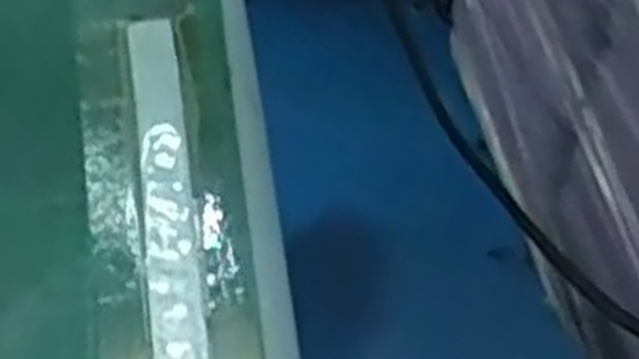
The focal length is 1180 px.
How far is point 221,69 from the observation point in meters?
0.504

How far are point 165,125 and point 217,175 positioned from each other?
32 millimetres

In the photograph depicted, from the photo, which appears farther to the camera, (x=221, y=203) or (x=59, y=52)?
(x=59, y=52)

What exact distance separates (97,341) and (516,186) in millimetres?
997

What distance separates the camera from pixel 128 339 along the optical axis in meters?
0.413

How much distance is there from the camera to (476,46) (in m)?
1.409

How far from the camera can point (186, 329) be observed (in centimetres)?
41.1

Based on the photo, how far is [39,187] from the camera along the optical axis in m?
0.464

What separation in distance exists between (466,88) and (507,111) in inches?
4.86

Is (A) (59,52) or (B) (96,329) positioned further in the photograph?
(A) (59,52)

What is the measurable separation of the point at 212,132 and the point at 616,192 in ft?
2.323

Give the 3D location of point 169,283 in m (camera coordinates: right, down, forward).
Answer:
(-0.054, 0.037, 0.425)

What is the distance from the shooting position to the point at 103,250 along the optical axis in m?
0.439

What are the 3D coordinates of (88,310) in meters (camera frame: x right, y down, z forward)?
(-0.083, 0.047, 0.424)

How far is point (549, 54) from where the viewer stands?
1208mm

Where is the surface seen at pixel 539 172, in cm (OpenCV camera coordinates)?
(24.9, -0.8, 132.0)

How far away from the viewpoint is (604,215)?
1.126 metres

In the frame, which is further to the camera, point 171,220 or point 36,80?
point 36,80

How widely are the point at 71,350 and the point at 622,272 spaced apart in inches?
30.59

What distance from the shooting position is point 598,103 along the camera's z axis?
1122mm

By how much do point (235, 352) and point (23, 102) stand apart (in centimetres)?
15.7
